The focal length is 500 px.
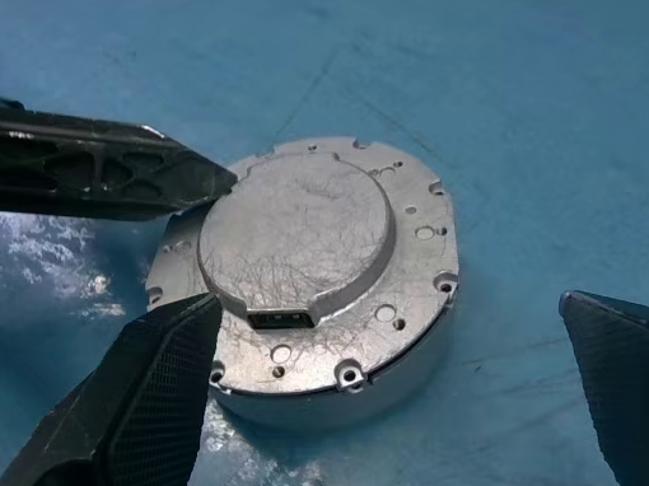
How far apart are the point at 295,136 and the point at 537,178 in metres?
0.10

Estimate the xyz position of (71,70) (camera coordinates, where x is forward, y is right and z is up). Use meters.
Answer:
(0.283, -0.141, 0.096)

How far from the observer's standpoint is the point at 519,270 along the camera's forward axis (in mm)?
177

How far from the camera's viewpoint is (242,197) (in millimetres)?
159

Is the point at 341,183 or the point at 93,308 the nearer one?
the point at 341,183

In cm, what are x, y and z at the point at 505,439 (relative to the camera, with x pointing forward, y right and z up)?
(14.5, 5.3, -5.8)

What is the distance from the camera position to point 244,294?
0.14m

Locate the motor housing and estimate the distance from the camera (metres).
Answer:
(353, 378), 0.126 metres

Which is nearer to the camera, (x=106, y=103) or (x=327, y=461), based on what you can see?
(x=327, y=461)

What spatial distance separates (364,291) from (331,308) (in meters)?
0.01

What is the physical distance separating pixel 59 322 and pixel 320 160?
0.11 metres

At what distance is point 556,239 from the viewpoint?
0.598ft

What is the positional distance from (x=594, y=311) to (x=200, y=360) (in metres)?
0.07

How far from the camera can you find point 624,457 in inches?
2.99

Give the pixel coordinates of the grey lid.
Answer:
(300, 232)

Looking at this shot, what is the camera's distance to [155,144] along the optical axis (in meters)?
0.15

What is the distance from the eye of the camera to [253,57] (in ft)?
0.89

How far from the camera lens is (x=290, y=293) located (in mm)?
134

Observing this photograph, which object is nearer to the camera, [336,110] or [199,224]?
[199,224]
